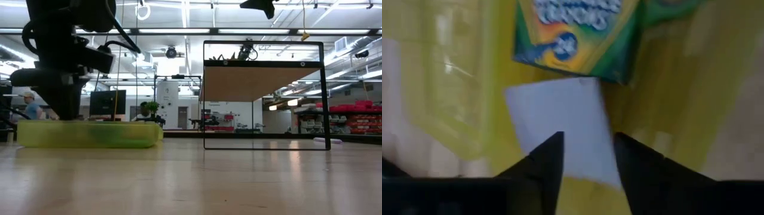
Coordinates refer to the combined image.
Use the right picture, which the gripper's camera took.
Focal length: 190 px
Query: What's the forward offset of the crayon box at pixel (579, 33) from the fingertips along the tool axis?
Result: 1.5 centimeters
